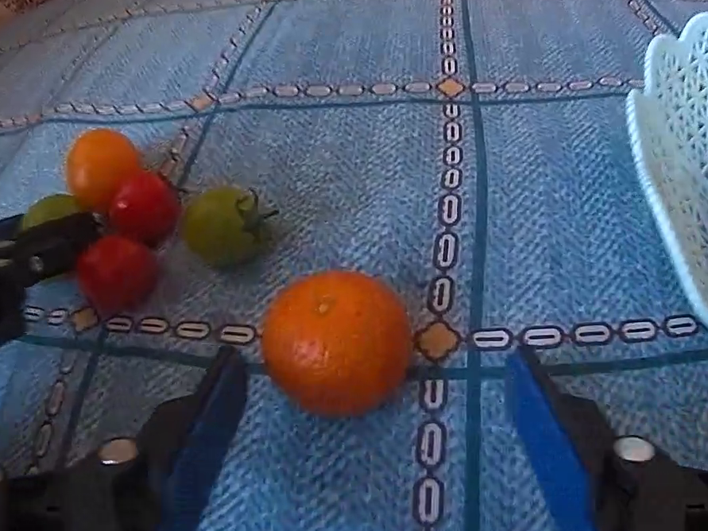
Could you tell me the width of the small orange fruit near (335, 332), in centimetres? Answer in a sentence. Measured across, the small orange fruit near (335, 332) comes to 3.9 centimetres.
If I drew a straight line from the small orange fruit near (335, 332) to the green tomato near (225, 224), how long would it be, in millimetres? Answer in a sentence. The Euclidean distance from the small orange fruit near (335, 332) to the green tomato near (225, 224) measures 60 millimetres.
